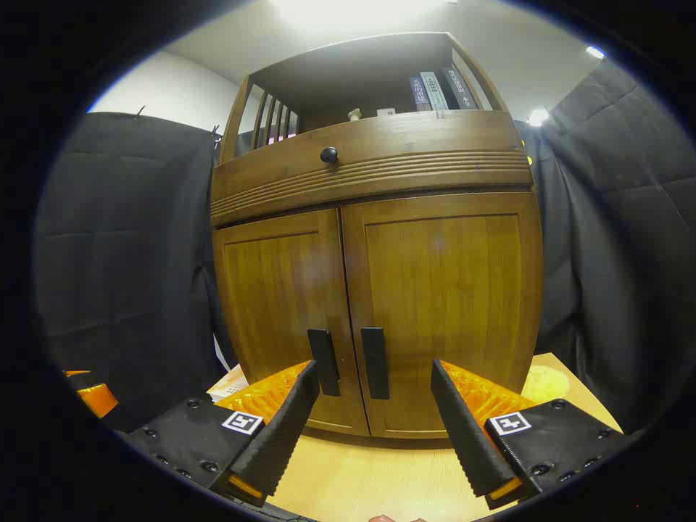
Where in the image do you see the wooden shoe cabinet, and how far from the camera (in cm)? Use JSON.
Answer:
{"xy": [375, 290], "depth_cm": 31.3}

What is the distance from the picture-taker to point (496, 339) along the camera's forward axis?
0.864ft

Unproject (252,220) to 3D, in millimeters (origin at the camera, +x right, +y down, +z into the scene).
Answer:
(-168, -79, 376)

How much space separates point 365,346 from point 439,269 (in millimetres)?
157

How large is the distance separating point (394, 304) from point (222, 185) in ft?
1.302

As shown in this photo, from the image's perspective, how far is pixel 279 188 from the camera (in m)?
0.348

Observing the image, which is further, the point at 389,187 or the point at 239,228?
the point at 239,228

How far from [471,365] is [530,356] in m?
0.101

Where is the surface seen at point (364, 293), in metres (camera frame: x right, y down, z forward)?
(0.022, 0.051, 0.318)

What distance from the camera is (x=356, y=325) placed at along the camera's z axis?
1.067ft

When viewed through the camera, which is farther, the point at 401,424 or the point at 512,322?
the point at 401,424

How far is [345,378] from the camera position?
342 mm

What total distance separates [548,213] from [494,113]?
0.836m

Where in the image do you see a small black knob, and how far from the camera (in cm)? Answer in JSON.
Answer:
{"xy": [328, 154], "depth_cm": 30.1}

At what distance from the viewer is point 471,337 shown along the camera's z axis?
0.276 metres

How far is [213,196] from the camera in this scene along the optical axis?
1.294 feet

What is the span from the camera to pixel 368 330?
30.1 centimetres

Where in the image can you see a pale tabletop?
[375, 478]

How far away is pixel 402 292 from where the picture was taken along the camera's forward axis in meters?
0.302
